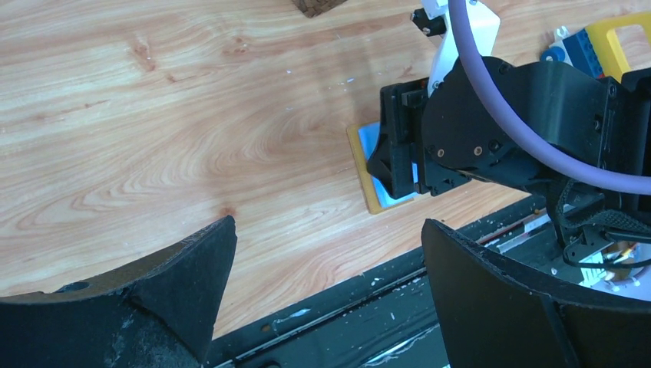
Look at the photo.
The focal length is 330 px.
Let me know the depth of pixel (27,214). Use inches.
It's 11.2 inches away.
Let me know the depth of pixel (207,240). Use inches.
It's 4.5 inches away.
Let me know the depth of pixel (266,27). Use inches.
It's 13.6 inches away.
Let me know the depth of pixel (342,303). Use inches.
It's 14.7 inches away.
